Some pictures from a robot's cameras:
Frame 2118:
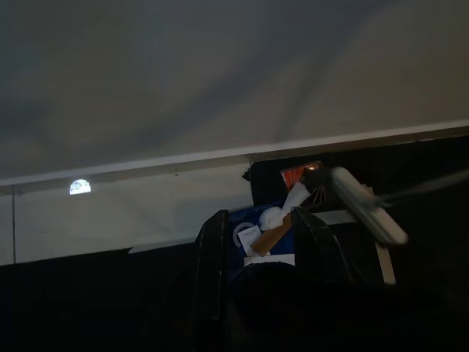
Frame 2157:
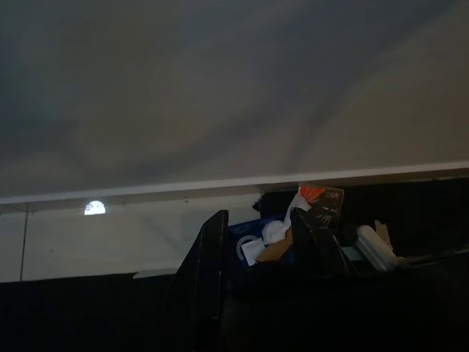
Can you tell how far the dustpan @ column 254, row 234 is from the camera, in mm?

685

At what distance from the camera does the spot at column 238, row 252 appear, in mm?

679

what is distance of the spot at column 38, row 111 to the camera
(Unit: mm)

349

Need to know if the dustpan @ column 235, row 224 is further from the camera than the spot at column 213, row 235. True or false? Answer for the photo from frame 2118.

True

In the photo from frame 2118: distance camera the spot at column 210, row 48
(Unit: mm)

317

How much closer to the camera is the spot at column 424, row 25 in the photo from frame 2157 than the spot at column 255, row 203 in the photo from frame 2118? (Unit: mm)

428

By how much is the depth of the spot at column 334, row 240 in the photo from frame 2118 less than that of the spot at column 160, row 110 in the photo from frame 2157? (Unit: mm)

279

